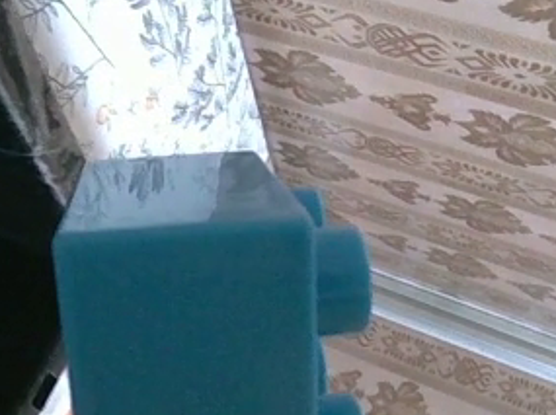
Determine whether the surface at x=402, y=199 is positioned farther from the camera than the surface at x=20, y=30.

yes

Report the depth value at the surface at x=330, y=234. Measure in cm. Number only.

6.8

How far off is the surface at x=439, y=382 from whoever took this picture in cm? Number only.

84.7

